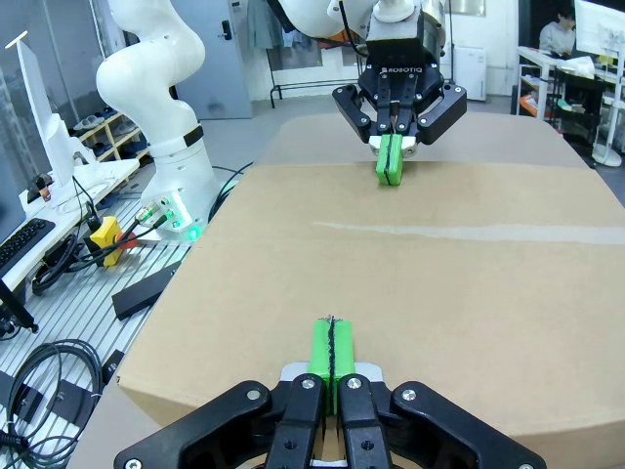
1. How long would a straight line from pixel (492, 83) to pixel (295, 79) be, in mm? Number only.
2338
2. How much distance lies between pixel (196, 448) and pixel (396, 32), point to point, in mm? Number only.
324
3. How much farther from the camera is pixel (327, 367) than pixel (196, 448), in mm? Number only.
38
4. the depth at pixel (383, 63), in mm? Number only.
303
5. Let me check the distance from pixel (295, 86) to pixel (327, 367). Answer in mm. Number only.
4289
